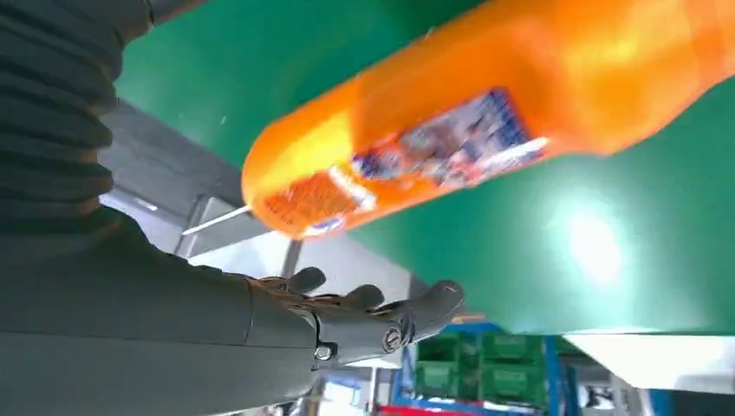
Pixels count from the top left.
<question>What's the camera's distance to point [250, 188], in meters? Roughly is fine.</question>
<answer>0.23</answer>
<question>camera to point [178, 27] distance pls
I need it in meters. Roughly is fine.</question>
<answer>0.22</answer>
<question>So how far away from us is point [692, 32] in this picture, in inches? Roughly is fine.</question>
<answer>5</answer>
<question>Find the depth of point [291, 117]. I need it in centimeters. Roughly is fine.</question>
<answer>23</answer>
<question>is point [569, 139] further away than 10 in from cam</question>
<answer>no</answer>
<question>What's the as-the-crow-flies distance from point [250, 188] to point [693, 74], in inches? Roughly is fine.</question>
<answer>9</answer>
